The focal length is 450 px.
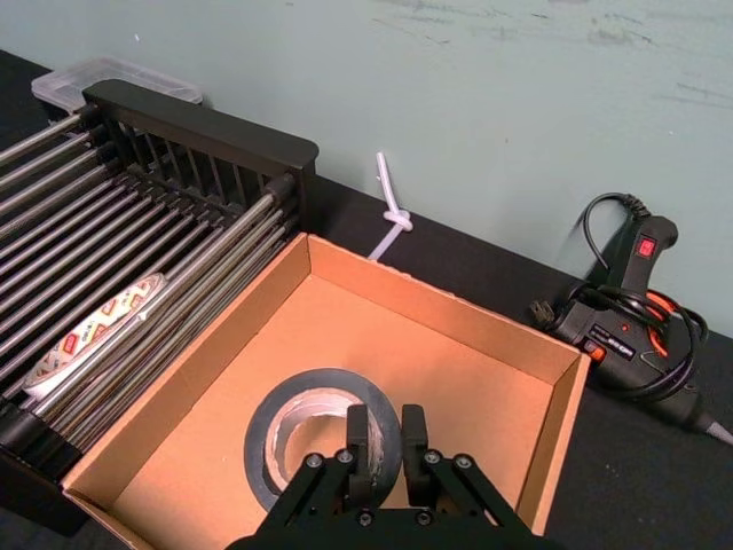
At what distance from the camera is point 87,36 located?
0.507m

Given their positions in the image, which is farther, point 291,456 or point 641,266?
point 641,266

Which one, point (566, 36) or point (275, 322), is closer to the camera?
point (566, 36)

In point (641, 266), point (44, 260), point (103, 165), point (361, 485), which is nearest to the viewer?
point (361, 485)

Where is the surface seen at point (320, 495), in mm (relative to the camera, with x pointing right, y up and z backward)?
(-15, -67, -140)

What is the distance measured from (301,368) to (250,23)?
28.5cm

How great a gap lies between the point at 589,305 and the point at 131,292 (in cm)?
29.6

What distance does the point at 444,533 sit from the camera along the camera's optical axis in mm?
113

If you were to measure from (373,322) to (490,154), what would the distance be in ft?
0.491

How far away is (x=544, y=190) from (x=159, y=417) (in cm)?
29.2

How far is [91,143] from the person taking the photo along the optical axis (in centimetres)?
37.8

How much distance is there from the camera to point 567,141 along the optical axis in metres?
0.295

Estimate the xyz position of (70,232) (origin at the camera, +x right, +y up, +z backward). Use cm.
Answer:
(-24.5, 4.1, -36.6)

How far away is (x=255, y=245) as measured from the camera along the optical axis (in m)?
0.298

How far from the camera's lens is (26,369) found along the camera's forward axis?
0.286 meters

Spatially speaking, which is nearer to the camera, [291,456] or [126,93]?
[291,456]

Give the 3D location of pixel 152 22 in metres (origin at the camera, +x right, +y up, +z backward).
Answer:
(-0.210, 0.252, -0.433)

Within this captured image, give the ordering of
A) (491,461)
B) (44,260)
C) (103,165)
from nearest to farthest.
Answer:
(491,461), (44,260), (103,165)

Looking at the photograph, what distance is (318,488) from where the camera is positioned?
0.469ft

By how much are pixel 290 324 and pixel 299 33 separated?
0.226 m

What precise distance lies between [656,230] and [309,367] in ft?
0.782

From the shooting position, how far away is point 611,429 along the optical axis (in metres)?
0.269

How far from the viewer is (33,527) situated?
230 millimetres
